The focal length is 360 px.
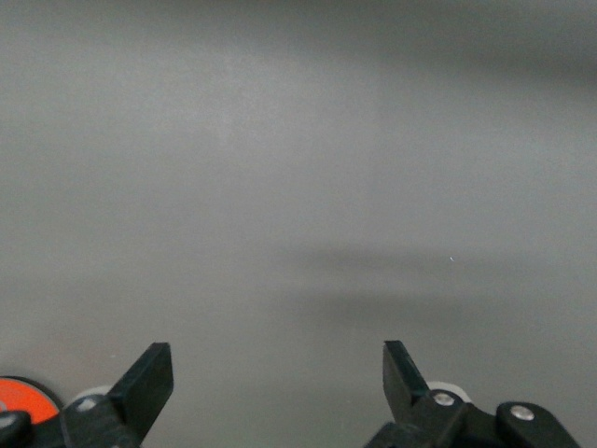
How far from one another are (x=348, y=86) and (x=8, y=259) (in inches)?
22.28

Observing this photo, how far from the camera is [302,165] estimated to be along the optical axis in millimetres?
522

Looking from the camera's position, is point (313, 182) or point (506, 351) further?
point (506, 351)

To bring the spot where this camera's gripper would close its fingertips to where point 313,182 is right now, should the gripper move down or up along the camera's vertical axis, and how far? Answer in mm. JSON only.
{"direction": "up", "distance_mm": 128}

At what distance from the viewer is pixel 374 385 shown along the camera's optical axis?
58.1cm

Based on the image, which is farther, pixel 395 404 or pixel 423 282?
pixel 423 282

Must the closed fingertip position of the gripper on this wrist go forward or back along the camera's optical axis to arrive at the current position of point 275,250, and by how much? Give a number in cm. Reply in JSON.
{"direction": "forward", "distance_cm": 37.9}

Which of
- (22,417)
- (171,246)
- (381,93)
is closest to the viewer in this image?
(22,417)

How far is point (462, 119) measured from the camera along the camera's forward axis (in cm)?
51.3

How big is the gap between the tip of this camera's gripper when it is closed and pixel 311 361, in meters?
0.437

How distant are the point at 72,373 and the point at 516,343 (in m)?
0.712

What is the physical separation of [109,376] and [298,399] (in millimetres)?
305

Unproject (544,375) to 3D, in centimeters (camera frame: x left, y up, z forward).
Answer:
(-39.4, -23.9, 58.1)

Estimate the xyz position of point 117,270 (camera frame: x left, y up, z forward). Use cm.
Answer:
(28.0, -6.4, 54.7)

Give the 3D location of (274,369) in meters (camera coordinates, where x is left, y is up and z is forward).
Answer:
(0.043, -0.225, 0.575)

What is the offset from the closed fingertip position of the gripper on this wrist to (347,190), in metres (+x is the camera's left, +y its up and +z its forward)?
(-0.077, 0.116, 0.364)

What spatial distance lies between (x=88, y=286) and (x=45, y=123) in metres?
0.244

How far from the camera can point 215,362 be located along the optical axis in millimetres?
573

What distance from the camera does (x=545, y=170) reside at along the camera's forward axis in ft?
1.725

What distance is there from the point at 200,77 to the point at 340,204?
0.266 meters

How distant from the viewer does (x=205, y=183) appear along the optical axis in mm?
525

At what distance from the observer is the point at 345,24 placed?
0.490 m

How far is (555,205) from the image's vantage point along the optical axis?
0.535 meters

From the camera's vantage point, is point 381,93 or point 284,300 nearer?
point 381,93

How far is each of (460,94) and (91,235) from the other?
575 mm

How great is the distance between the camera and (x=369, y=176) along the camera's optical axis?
0.525m

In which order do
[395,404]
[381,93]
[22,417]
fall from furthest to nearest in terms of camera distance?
1. [381,93]
2. [395,404]
3. [22,417]
